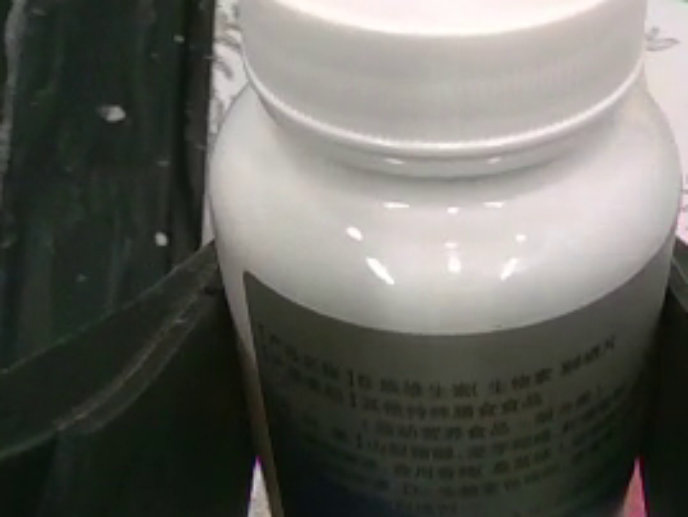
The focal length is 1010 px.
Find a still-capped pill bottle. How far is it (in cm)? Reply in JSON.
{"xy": [446, 180], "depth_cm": 8.9}
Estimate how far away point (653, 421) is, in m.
0.121
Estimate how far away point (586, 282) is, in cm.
9.2
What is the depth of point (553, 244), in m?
0.091
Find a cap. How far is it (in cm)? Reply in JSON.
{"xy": [446, 6], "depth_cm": 8.1}
